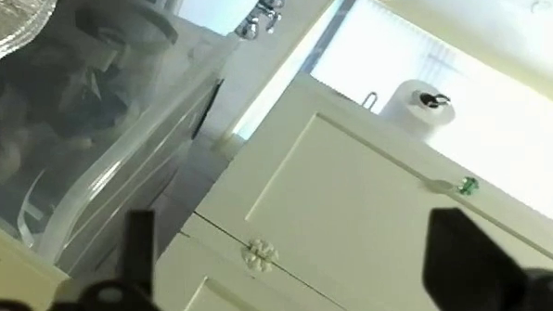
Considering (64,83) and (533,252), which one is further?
(533,252)

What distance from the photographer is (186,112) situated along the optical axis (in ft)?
2.846

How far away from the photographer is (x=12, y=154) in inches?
26.88

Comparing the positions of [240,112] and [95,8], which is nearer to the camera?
[95,8]

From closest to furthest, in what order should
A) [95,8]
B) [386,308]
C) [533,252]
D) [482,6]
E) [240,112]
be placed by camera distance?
[95,8], [386,308], [533,252], [240,112], [482,6]

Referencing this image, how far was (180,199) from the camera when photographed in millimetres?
1095

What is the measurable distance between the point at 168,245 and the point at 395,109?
51.8cm

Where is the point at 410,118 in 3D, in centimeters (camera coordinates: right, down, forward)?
(23.5, -6.7, 127.2)

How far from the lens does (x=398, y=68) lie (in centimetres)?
179.0

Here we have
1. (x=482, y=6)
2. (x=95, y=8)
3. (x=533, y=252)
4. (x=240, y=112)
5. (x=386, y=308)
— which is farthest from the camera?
(x=482, y=6)

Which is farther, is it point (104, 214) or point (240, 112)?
point (240, 112)

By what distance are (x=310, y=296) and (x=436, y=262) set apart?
0.839 m

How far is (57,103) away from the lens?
0.746m

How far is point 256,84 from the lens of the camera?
1.531 meters

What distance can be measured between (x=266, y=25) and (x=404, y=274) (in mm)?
781

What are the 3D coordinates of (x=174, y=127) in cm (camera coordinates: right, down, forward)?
(-13.0, -3.6, 85.7)

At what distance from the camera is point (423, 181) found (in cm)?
120.9

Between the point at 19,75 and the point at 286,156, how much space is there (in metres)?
0.499

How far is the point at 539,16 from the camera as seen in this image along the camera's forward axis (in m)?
1.899

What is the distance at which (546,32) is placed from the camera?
191.4cm

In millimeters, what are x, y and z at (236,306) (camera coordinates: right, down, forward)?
(-57, 209, 942)

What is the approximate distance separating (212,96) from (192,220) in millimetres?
184

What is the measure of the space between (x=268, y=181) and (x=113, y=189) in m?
0.409
